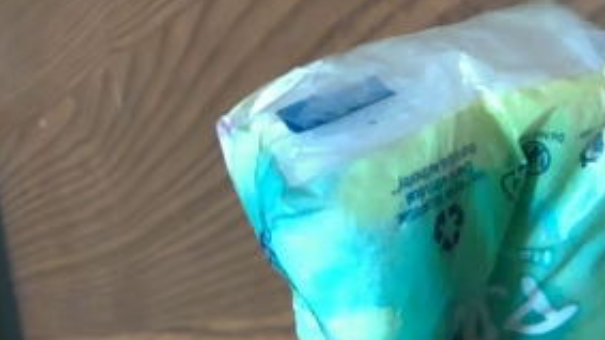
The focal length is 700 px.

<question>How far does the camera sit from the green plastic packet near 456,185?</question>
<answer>74 millimeters.</answer>
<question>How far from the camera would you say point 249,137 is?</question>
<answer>78 millimeters.</answer>
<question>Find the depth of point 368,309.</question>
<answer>71 millimeters.</answer>
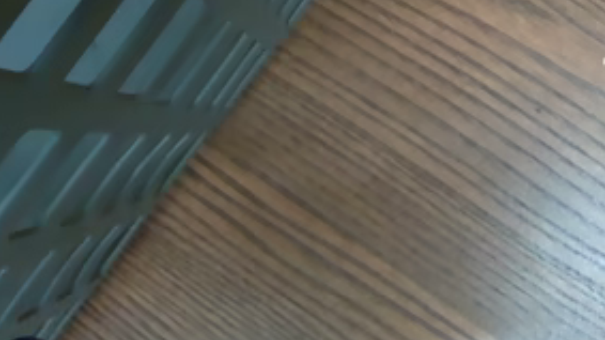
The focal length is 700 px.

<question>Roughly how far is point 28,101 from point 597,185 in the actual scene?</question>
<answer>214 millimeters.</answer>
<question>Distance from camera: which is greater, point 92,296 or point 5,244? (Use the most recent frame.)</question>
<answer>Point 92,296.</answer>
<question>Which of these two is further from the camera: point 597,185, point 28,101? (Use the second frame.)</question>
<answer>Point 597,185.</answer>
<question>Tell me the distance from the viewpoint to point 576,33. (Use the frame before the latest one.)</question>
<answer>84 millimeters.</answer>
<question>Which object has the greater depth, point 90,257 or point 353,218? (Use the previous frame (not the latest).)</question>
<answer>Point 90,257.</answer>
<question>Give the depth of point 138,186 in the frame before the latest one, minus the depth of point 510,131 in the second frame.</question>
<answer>51 millimeters.</answer>
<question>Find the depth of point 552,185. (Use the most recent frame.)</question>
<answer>270 millimeters.</answer>
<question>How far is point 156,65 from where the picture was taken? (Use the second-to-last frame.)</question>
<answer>299 millimeters.</answer>
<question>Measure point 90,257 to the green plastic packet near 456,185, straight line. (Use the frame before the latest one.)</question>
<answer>325 millimeters.</answer>
